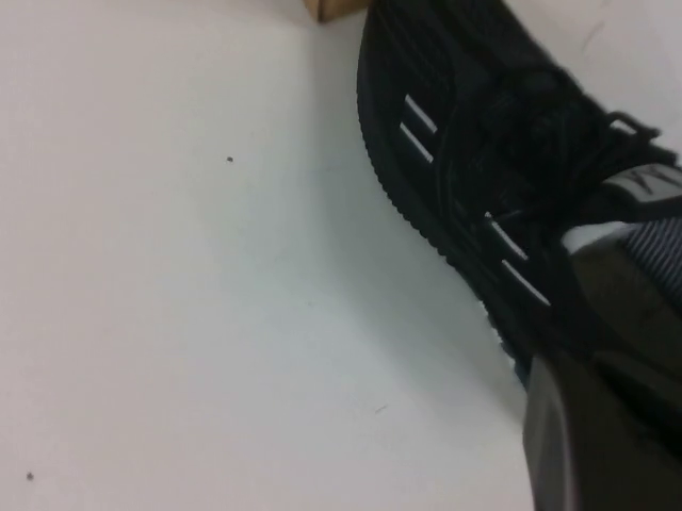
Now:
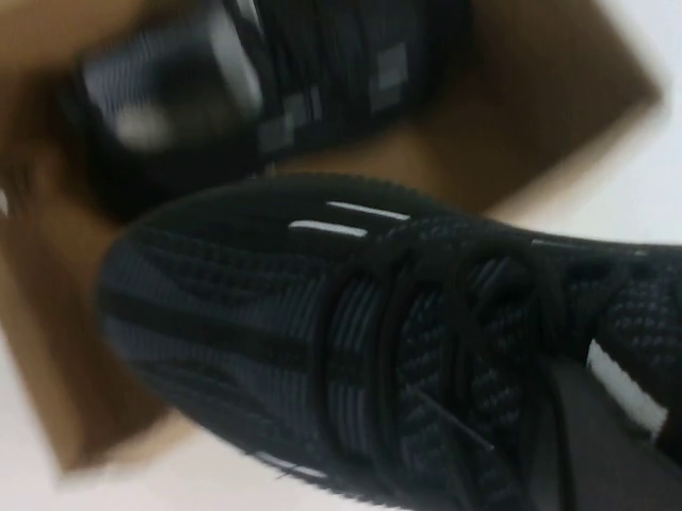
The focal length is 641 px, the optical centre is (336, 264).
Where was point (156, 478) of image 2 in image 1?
[327, 36]
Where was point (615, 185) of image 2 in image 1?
out of view
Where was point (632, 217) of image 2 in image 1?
out of view
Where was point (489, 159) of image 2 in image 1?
out of view
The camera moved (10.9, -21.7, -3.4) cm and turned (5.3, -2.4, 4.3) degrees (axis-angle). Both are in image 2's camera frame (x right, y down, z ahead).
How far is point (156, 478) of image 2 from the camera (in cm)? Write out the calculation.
In image 1: (327, 36)
Lens distortion: small
Corrected for the turn = (327, 36) rotated by (-5.3, 2.4, -4.3) degrees = (339, 101)
Parallax in y = 101 - 478 = -377 px
Pixels from centre = 101 - 264 = -163 px
Depth = (focal length × move down - pixels from centre × move ahead) / parallax = (641 × (-21.7) - (-163) × (-3.4)) / (-377) = (-13909.7 - 554.2) / (-377) = -14463.9 / (-377) = 38.4 cm
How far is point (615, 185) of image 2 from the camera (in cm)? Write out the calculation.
In image 1: out of view, so can't triangulate
Depth by eye ≈ 44.4 cm
